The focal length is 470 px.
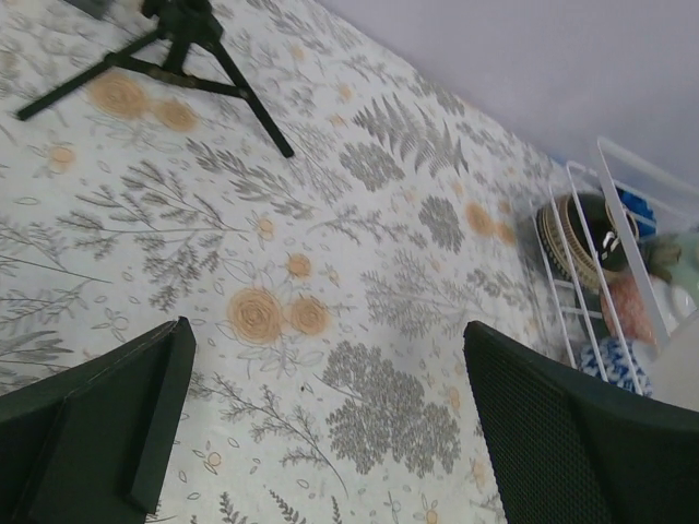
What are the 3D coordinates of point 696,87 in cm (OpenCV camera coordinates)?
(40.8, -20.5, 56.5)

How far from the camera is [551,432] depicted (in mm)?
91

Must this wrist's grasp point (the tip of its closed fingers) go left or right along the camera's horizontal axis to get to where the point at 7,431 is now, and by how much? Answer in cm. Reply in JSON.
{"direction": "left", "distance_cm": 4.0}

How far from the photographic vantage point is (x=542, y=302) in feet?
1.667

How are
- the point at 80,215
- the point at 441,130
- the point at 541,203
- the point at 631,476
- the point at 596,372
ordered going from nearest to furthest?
the point at 631,476 < the point at 80,215 < the point at 596,372 < the point at 441,130 < the point at 541,203

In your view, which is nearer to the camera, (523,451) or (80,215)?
(523,451)

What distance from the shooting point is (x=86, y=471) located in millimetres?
83

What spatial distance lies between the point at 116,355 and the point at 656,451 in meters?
0.105

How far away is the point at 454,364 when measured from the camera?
400mm

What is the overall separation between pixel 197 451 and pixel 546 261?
1.307ft

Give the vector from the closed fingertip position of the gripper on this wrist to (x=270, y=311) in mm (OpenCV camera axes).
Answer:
(-47, 14, 172)

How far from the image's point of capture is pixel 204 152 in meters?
0.343

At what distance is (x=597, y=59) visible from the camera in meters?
0.542

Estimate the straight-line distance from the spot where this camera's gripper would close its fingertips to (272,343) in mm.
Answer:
173

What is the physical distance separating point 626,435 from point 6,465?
8.8 centimetres

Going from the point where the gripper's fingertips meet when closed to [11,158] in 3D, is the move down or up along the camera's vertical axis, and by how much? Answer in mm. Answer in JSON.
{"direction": "up", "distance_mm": 81}

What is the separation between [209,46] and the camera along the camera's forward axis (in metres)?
0.312

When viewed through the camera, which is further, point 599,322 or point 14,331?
point 599,322

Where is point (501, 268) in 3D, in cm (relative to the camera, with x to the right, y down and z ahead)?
(15.8, 0.6, 49.3)

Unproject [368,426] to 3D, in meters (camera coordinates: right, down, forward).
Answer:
(0.013, 0.115, 0.327)

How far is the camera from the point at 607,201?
1.442ft

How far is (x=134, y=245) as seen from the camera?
28.7 cm

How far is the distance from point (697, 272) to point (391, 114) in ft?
1.268

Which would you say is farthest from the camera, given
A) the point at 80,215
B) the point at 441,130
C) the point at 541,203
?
the point at 541,203

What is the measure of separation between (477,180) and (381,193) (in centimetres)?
15.4

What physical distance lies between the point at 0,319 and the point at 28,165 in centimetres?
9.5

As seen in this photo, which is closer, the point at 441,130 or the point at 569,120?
the point at 441,130
